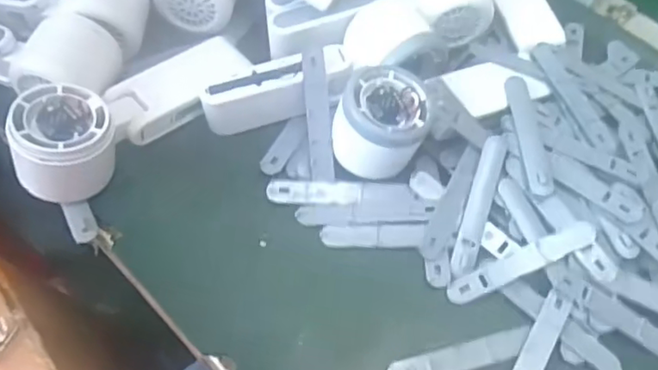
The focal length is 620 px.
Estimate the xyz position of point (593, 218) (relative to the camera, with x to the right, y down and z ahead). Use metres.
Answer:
(0.165, 0.021, 0.384)

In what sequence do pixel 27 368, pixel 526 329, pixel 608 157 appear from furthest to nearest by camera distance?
pixel 27 368 → pixel 608 157 → pixel 526 329

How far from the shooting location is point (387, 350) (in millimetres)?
361

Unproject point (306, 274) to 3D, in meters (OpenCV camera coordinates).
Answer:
(-0.014, 0.055, 0.377)

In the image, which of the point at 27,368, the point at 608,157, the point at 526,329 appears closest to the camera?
the point at 526,329

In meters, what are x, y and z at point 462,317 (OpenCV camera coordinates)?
(0.080, 0.079, 0.368)

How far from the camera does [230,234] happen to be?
1.290 feet

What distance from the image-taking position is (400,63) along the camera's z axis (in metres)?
0.408

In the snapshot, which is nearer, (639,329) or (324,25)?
(639,329)

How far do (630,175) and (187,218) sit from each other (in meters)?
0.285

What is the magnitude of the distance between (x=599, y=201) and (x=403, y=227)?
122 mm

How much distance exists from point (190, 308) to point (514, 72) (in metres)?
0.269

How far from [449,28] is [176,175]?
8.60 inches

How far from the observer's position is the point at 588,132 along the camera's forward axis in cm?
41.2

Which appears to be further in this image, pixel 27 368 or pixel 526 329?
pixel 27 368

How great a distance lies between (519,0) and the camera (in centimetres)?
48.6

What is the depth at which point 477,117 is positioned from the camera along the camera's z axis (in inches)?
16.31

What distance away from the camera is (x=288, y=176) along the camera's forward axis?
41.0cm

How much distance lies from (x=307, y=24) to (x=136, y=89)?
12.3cm

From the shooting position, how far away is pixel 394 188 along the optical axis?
406 mm

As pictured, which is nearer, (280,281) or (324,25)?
(280,281)

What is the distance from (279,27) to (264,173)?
0.107 m

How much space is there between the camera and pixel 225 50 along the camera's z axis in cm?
44.4
